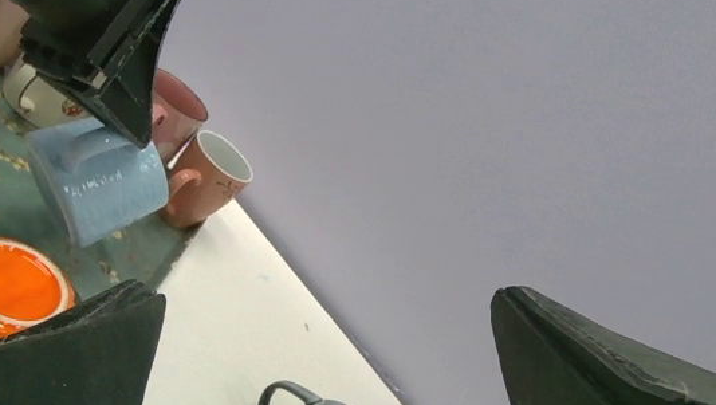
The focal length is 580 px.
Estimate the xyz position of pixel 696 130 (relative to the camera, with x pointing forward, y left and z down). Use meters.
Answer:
(0.655, -0.375, -0.079)

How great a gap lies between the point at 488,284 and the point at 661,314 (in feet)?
0.656

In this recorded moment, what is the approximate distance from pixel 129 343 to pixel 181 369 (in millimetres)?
436

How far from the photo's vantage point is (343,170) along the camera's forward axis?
811 mm

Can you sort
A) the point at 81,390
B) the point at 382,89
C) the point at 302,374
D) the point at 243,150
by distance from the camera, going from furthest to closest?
the point at 243,150
the point at 382,89
the point at 302,374
the point at 81,390

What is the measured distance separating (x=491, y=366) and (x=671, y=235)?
268 millimetres

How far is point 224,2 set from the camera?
0.864 metres

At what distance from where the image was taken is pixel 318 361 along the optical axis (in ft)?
2.307

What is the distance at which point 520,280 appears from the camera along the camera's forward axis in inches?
28.93

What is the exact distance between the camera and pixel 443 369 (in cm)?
77.6

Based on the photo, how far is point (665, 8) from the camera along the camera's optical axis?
65.3 centimetres

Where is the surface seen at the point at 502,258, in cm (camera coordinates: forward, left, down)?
(74.1, -18.3, 7.1)

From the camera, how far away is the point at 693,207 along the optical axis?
66.2 centimetres

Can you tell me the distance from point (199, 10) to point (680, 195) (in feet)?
2.307

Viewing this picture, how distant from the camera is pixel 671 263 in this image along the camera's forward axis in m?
0.675

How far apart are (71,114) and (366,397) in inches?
18.87

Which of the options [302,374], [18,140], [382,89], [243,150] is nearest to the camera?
[18,140]

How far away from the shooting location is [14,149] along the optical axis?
56.0cm

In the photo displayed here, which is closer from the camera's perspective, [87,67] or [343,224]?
[87,67]

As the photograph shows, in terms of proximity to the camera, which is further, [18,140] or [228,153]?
[228,153]

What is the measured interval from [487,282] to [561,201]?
136 mm

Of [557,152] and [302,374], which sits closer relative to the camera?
[302,374]

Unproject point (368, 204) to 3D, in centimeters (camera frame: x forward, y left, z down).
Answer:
(80.1, -1.3, 0.3)
